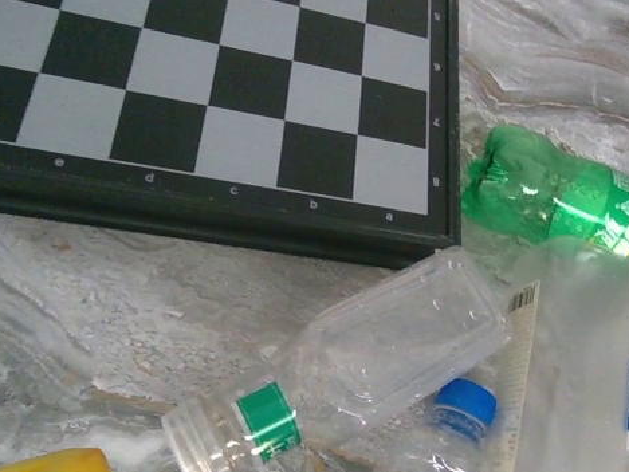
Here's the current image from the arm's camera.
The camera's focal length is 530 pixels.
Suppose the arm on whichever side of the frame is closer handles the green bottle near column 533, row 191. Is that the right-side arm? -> yes
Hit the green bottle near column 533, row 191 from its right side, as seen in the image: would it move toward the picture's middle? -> yes
